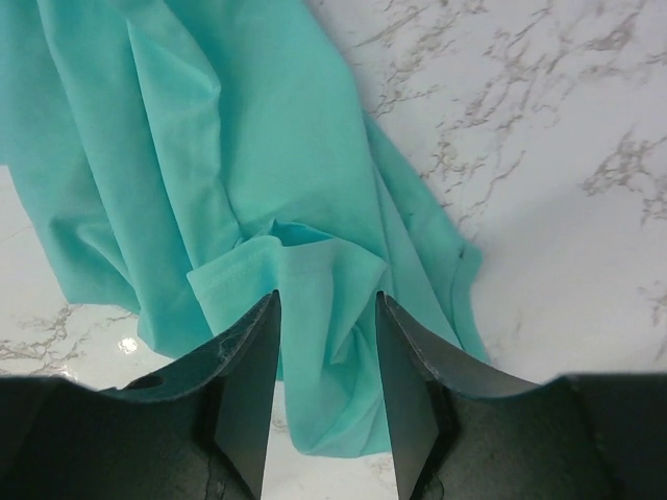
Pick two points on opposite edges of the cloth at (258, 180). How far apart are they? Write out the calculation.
Physical size ~ 20.1 cm
Opposite edges: (85, 302), (361, 109)
Apparent size = sqrt((361 - 85)**2 + (302 - 109)**2) = 337 px
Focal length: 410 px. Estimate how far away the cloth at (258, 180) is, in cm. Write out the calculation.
Depth = focal length * physical size / apparent size = 410 * 20.1 / 337 = 24.5 cm
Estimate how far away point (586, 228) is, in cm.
27.9
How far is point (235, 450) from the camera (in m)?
0.081
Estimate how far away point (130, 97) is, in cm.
22.4
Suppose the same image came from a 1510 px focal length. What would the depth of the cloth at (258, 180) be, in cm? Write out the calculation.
Depth = focal length * physical size / apparent size = 1510 * 20.1 / 337 = 90.1 cm
